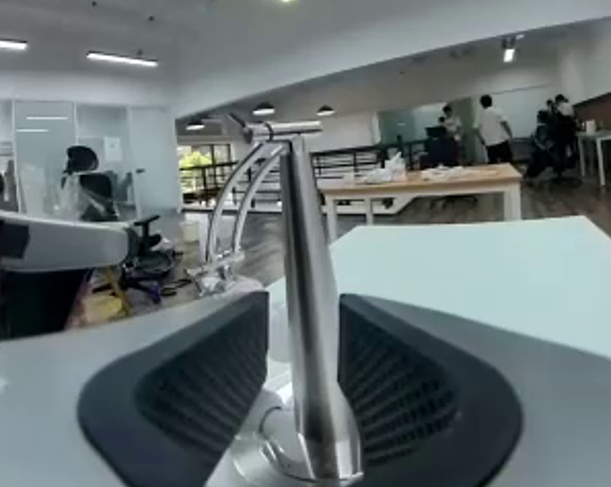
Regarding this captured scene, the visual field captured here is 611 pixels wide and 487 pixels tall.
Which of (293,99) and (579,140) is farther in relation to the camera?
(293,99)

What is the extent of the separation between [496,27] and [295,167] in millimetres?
4007

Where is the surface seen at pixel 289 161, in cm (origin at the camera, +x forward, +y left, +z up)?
(18.2, 1.0, 4.9)

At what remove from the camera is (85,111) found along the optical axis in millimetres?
4457

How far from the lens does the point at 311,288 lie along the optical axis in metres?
0.187

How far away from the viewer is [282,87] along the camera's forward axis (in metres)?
4.417

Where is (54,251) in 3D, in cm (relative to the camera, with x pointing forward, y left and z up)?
(15.3, 14.1, -1.3)

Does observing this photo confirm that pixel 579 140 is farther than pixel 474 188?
Yes

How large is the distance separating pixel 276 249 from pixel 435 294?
9.415 ft

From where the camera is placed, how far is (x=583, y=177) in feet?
13.124

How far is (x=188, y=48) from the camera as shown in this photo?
5.146 metres

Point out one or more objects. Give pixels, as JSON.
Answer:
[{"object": "pole", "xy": [309, 317]}]

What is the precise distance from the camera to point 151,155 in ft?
17.901

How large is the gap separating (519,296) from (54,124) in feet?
20.224

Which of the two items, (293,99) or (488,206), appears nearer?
(488,206)

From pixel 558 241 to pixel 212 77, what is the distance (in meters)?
5.885

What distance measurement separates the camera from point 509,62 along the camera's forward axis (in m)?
4.024

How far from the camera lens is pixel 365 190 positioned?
1840 millimetres
